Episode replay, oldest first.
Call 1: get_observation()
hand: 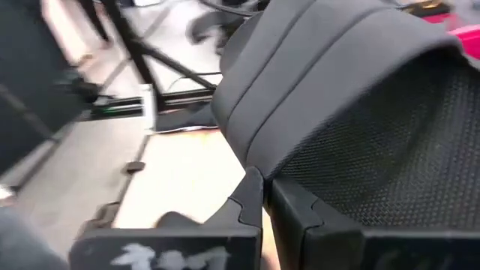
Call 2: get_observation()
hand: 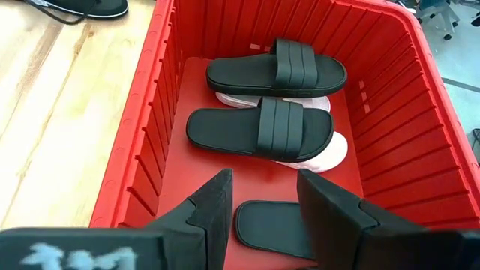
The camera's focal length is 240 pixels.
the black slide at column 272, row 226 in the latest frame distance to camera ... 15 inches.
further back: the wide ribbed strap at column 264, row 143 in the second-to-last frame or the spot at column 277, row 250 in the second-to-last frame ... The wide ribbed strap at column 264, row 143 in the second-to-last frame.
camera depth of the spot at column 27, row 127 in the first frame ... 81 inches.
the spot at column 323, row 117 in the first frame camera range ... 4 inches.
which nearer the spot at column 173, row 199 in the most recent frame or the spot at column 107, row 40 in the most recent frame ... The spot at column 173, row 199 in the most recent frame.
